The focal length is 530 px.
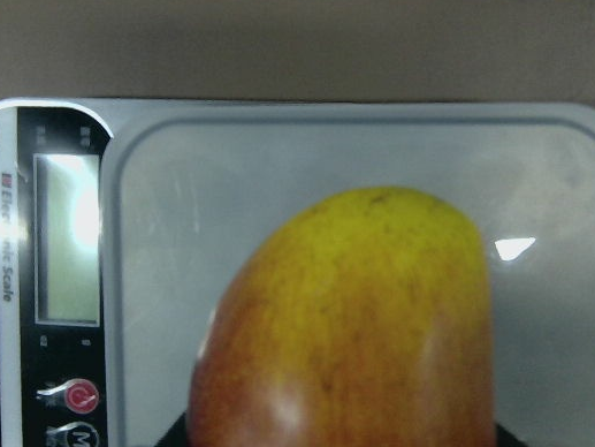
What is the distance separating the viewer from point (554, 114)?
144 mm

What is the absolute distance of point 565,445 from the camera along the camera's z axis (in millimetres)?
153

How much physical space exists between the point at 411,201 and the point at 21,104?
12.3 cm

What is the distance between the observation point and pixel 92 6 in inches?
7.10

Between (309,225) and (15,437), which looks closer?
(309,225)

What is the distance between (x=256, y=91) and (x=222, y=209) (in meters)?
0.052

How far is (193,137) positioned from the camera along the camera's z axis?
148mm

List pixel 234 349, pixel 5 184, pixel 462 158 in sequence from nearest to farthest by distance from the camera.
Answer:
pixel 234 349 < pixel 462 158 < pixel 5 184

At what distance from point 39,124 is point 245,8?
77 millimetres

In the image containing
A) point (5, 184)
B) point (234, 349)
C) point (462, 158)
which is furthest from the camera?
point (5, 184)

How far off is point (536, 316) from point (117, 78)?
15.2 cm

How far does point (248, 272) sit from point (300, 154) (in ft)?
0.122

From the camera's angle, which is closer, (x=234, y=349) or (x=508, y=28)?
(x=234, y=349)

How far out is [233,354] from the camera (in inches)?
4.62

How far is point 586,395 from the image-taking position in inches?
5.99

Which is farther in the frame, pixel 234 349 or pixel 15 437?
pixel 15 437

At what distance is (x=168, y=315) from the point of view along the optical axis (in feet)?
0.506

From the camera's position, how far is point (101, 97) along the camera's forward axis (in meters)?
0.184

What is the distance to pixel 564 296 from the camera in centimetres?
14.9

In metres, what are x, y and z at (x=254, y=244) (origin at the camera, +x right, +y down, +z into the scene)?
(-0.012, 0.006, 0.151)

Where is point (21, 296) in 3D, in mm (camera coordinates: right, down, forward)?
(-89, 24, 170)

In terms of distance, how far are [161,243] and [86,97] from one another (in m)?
0.069

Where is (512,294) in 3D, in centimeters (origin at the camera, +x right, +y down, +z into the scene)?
(5.9, 1.9, 15.0)
